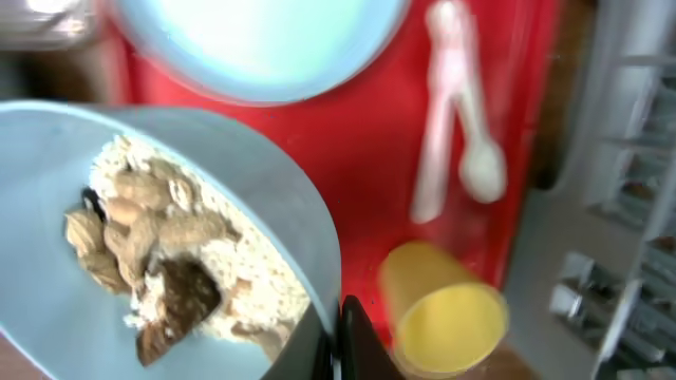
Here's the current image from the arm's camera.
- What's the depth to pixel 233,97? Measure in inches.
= 9.0
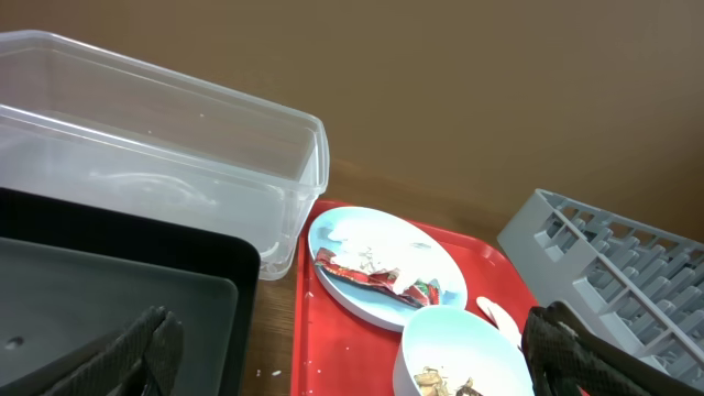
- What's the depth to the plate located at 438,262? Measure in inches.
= 16.9
